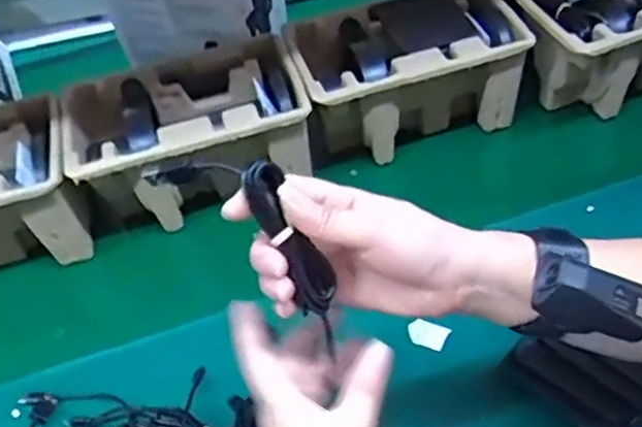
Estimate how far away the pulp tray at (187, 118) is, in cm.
67.9
